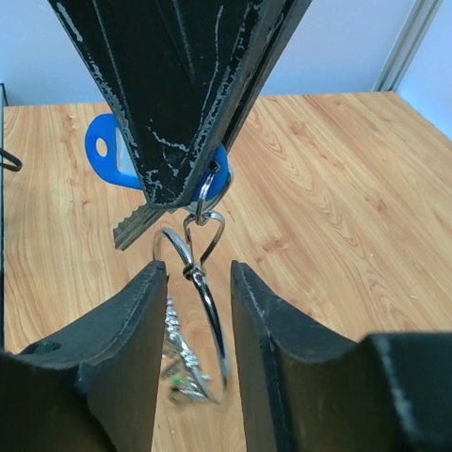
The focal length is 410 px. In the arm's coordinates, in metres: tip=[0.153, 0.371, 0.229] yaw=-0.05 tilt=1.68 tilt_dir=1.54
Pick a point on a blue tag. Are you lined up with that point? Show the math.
Blue tag: pixel (102, 131)
Where the gripper would land, going straight down: (186, 272)
Error right in the image ~ -0.032 m
Error up in the image ~ 0.010 m
Image right, in the arm's axes = (cos(yaw), sin(yaw)) = (cos(-0.05), sin(-0.05)) = (0.999, -0.050)
Image up, in the arm's axes = (-sin(yaw), cos(yaw)) = (0.050, 0.999)
Move = error right * image right + error up * image up = -0.032 * (0.999, -0.050) + 0.010 * (0.050, 0.999) = (-0.031, 0.012) m
Goal = tip + move = (0.153, 0.371) + (-0.031, 0.012) = (0.122, 0.383) m
Length of the move = sqrt((-0.031)**2 + 0.012**2) = 0.033 m
Lined up (within 0.02 m)? 0.033 >= 0.02, so no
